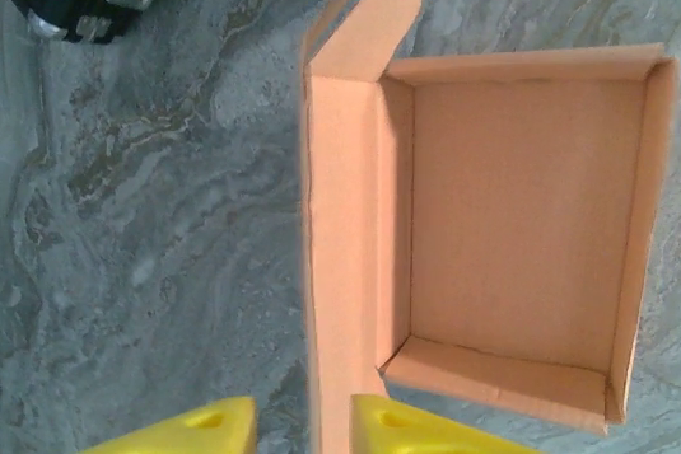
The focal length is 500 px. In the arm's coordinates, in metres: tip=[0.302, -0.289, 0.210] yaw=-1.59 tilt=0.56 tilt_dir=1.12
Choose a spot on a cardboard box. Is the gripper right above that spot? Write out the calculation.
Cardboard box: pixel (481, 191)
Going straight down, the gripper lands at: (488, 233)
Gap right in the picture: about -0.004 m
Gap up in the picture: about 0.022 m
Picture right, in the arm's axes = (cos(yaw), sin(yaw)) = (cos(-1.59), sin(-1.59)) = (-0.019, -1.000)
Picture up, in the arm's axes = (-sin(yaw), cos(yaw)) = (1.000, -0.019)
Move = gap right * picture right + gap up * picture up = -0.004 * (-0.019, -1.000) + 0.022 * (1.000, -0.019) = (0.022, 0.004) m
Target = tip + move = (0.302, -0.289) + (0.022, 0.004) = (0.324, -0.285) m
Length of the move = sqrt(0.022^2 + 0.004^2) = 0.022 m
Lined up (within 0.02 m)? 0.022 >= 0.02, so no
